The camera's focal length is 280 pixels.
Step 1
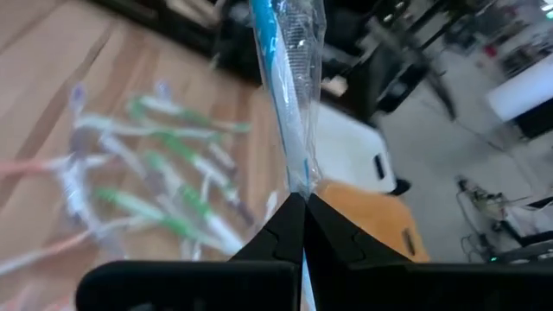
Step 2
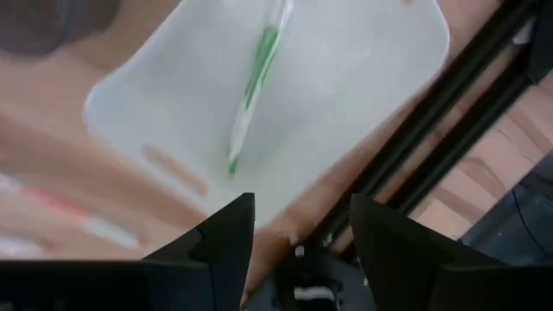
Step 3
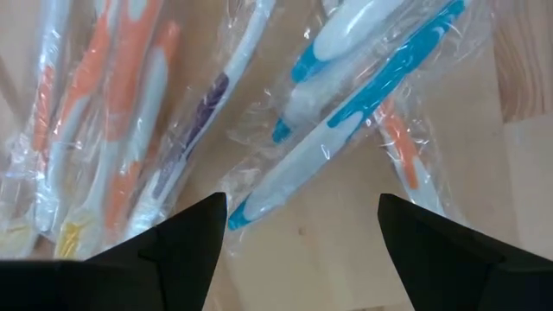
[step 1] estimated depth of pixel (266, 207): 43 centimeters.
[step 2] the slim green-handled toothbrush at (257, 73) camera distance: 23 centimeters.
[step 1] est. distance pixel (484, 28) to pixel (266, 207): 587 centimeters.
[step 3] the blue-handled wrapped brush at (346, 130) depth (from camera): 10 centimeters.
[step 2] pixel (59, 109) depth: 22 centimeters.
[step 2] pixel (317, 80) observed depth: 24 centimeters.
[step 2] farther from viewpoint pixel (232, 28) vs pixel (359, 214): Pixel (232, 28).
